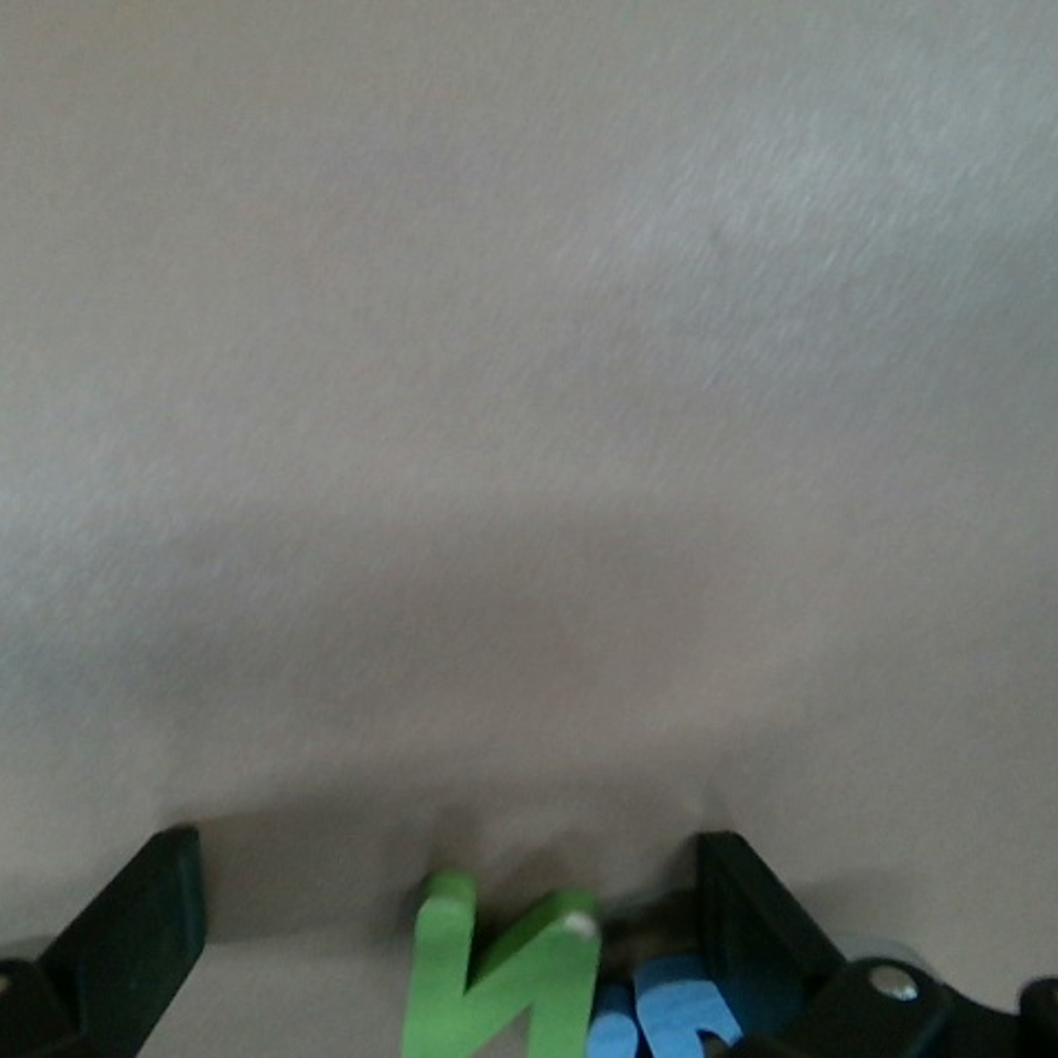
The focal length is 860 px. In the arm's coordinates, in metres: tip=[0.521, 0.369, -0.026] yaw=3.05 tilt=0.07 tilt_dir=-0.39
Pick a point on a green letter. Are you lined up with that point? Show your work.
Green letter: at (499, 975)
Where the gripper would land: (451, 843)
Offset right in the image: about 0.011 m
Offset up in the image: about -0.010 m
Image right, in the arm's axes = (cos(yaw), sin(yaw)) = (cos(3.05), sin(3.05)) = (-0.996, 0.091)
Image up, in the arm's axes = (-sin(yaw), cos(yaw)) = (-0.091, -0.996)
Move = offset right * image right + offset up * image up = 0.011 * (-0.996, 0.091) + (-0.010) * (-0.091, -0.996) = (-0.010, 0.011) m
Goal = tip + move = (0.521, 0.369) + (-0.010, 0.011) = (0.511, 0.380) m
Length of the move = sqrt((-0.010)^2 + 0.011^2) = 0.015 m
Lined up (within 0.02 m)? 0.015 < 0.02, so yes
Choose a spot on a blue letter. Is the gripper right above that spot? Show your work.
Blue letter: at (668, 1026)
Where the gripper would land: (451, 843)
Offset right in the image: about 0.039 m
Offset up in the image: about -0.019 m
Image right, in the arm's axes = (cos(yaw), sin(yaw)) = (cos(3.05), sin(3.05)) = (-0.996, 0.091)
Image up, in the arm's axes = (-sin(yaw), cos(yaw)) = (-0.091, -0.996)
Move = offset right * image right + offset up * image up = 0.039 * (-0.996, 0.091) + (-0.019) * (-0.091, -0.996) = (-0.037, 0.022) m
Goal = tip + move = (0.521, 0.369) + (-0.037, 0.022) = (0.484, 0.391) m
Length of the move = sqrt((-0.037)^2 + 0.022^2) = 0.043 m
Lined up (within 0.02 m)? 0.043 >= 0.02, so no
